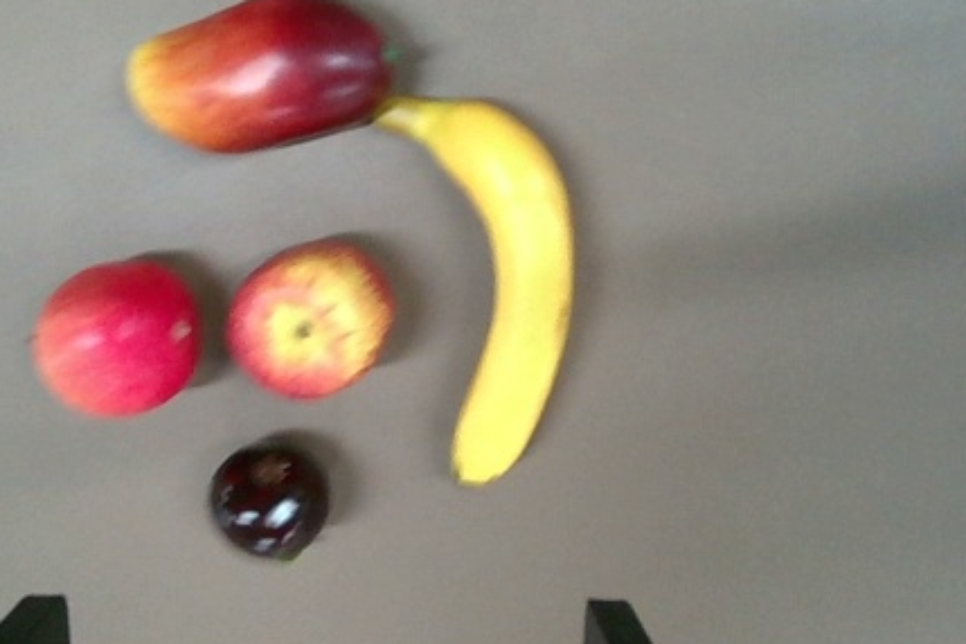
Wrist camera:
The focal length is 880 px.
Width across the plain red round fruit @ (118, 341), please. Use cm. 8
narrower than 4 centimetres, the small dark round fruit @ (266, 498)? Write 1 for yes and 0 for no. 0
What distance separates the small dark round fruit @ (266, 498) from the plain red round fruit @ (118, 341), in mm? 105
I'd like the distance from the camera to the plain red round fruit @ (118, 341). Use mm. 401
